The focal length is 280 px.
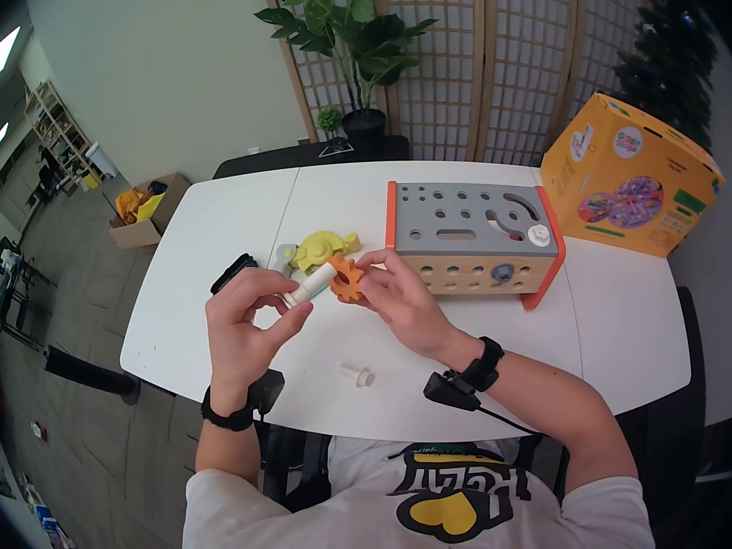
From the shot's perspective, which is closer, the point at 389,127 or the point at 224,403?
the point at 224,403

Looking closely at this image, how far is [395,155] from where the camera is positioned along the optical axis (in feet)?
3.942

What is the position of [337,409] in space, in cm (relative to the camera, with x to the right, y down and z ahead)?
(-4.4, 21.7, 41.5)

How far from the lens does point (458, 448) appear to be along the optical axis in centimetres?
37.6

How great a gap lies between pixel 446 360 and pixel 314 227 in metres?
0.422

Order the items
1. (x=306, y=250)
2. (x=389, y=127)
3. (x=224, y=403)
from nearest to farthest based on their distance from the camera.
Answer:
1. (x=224, y=403)
2. (x=306, y=250)
3. (x=389, y=127)

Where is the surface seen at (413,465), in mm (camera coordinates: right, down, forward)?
(69, 270, 328)

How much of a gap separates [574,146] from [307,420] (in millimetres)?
688

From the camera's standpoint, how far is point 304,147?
134.4cm

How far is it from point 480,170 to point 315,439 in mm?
767

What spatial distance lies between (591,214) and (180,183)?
2.074 m

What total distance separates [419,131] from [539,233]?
1.079 meters

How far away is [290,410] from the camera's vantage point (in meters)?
0.427

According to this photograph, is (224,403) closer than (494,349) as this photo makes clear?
Yes

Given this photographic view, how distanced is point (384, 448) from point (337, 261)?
0.333 metres

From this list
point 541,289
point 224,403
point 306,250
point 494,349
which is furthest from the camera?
point 306,250

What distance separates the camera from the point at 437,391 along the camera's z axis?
0.303 meters

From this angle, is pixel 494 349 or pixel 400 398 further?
pixel 400 398

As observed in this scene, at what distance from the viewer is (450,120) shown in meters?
1.106

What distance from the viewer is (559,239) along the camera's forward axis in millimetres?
313

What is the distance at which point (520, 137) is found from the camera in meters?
1.114

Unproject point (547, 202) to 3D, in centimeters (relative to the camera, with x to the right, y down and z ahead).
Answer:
(26.9, -10.4, 34.3)

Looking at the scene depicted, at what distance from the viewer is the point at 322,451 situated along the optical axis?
568mm
